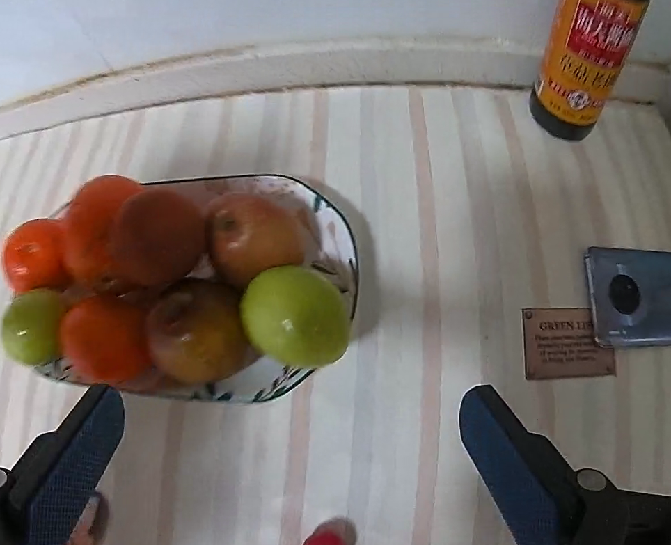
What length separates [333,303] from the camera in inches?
8.75

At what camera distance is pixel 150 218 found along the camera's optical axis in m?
0.211

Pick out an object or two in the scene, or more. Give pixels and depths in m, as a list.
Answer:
- blue phone (658, 297): 0.259 m
- patterned oval plate (342, 220): 0.275 m
- soy sauce bottle (596, 3): 0.198 m
- small brown card (564, 344): 0.263 m

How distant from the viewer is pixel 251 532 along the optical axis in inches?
9.25

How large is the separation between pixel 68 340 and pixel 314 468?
171 millimetres

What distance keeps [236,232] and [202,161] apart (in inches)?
5.43

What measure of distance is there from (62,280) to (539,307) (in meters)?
0.341

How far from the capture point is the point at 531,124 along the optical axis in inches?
12.98

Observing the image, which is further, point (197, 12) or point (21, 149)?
point (21, 149)

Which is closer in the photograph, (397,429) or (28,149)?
(397,429)

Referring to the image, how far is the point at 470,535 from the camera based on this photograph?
0.224m

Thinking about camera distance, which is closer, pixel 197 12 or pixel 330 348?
pixel 330 348

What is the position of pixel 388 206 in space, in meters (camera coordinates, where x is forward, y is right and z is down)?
(0.311, 0.039, -0.048)

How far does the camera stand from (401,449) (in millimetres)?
249

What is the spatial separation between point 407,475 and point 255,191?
21.6 centimetres

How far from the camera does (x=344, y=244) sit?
27.3 cm

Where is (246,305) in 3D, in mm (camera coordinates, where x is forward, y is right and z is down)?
(226, -47, 17)

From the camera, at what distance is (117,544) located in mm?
232
